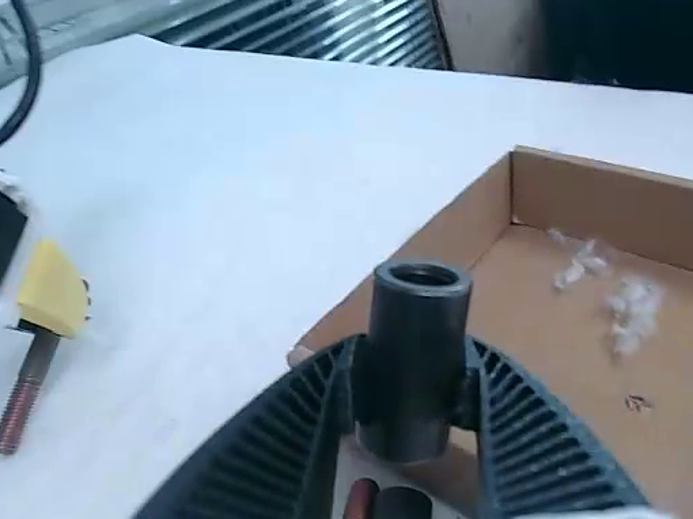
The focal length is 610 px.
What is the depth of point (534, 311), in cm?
25.1
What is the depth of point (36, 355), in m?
0.239
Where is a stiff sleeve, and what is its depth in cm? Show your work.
Position in the image: (420, 319)
Edges: (363, 355), (465, 372)
Size in the image = sqrt((465 - 363)^2 + (372 - 355)^2) = 103 px
Real size ≈ 2.1 cm
Depth = focal length * real size / size in the image = 610 * 2.1 / 103 = 12.4 cm
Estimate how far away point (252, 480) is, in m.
0.087
